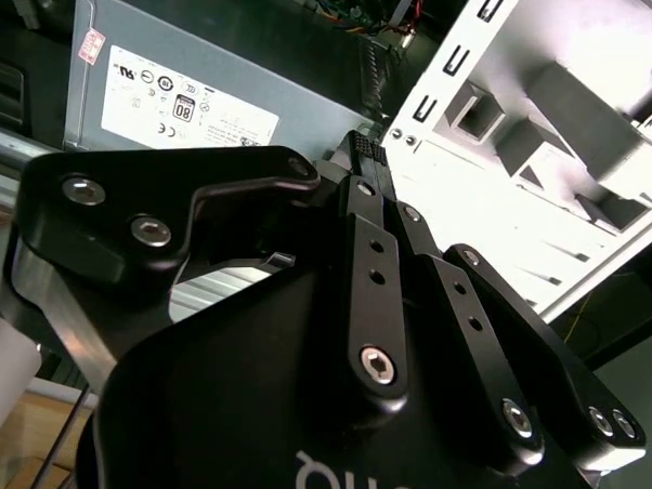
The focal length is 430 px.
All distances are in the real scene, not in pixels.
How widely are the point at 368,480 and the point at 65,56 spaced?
1.177 ft

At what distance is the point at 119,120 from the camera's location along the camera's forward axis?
20.4cm

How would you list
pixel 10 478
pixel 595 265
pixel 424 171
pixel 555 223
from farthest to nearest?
pixel 10 478, pixel 595 265, pixel 555 223, pixel 424 171

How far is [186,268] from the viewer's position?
0.316ft

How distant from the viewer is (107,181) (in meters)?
0.08

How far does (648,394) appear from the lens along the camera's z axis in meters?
1.63

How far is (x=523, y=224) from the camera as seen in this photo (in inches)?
16.82

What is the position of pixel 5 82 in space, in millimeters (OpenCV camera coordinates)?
(-150, -76, 198)

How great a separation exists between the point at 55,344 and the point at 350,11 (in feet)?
0.94

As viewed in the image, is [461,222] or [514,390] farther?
[461,222]

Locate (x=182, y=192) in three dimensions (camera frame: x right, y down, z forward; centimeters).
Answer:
(-2.9, -1.1, 8.8)

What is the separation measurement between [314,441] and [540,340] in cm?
7.0

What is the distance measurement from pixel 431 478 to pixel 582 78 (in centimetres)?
35.8

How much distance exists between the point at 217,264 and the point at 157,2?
14.7 centimetres

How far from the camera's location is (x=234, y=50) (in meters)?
0.19

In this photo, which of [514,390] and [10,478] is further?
[10,478]

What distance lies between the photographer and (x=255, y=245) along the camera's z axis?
0.369 feet

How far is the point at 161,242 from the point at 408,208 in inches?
3.26

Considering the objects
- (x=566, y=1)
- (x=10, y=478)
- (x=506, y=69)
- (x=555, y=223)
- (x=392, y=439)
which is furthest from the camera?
(x=10, y=478)

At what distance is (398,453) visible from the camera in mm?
67

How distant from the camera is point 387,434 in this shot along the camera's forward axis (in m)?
0.07

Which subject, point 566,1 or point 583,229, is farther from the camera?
point 583,229

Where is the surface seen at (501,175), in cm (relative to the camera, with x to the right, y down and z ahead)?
(16.2, -6.3, 39.3)
